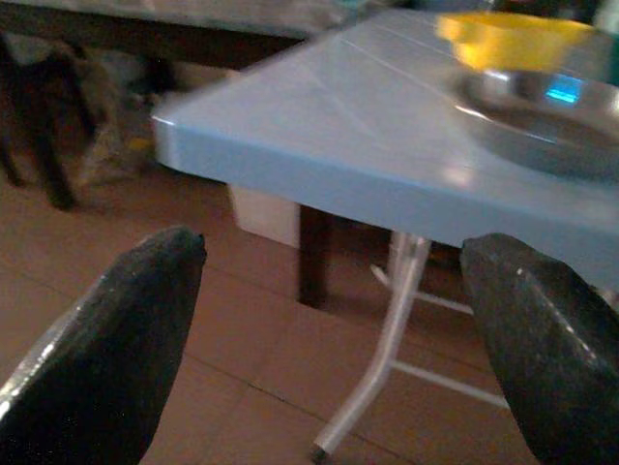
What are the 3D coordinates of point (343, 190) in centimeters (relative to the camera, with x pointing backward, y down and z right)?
(-25.9, -2.4, 2.3)

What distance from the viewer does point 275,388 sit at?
873mm

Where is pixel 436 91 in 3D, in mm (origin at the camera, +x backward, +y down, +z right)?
(-385, -133, 126)

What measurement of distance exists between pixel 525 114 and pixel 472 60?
12.1 centimetres

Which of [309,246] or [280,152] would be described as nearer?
[280,152]

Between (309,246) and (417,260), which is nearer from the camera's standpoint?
(417,260)

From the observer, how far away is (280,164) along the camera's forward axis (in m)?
0.27

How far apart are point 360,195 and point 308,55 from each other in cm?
29.4

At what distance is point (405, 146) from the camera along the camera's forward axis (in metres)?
0.28

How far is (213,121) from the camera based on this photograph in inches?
11.55

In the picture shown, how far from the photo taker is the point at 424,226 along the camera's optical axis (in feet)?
0.81

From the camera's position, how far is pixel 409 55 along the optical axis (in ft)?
1.67

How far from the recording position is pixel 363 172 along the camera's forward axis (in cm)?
24.8

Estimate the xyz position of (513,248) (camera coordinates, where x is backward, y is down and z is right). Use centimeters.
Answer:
(-8.3, 0.5, 4.4)

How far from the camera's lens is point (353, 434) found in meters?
0.80

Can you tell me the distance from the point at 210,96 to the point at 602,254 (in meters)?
0.30

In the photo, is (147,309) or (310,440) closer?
(147,309)

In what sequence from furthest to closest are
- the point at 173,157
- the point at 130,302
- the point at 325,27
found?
the point at 325,27, the point at 173,157, the point at 130,302

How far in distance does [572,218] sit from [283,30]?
566 mm

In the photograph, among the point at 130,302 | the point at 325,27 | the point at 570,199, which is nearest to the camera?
the point at 130,302

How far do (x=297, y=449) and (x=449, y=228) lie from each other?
70.8 cm

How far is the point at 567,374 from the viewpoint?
0.202 ft

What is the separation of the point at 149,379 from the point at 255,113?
0.27m
